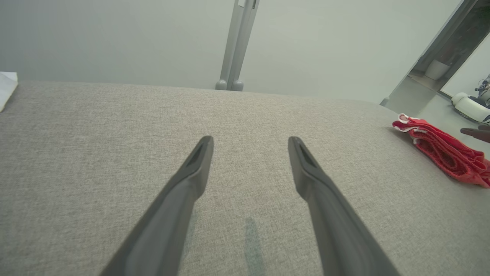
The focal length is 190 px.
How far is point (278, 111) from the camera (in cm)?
30.7
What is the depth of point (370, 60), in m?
0.793
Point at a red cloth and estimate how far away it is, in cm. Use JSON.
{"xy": [429, 140], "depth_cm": 32.1}
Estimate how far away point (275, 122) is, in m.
0.274
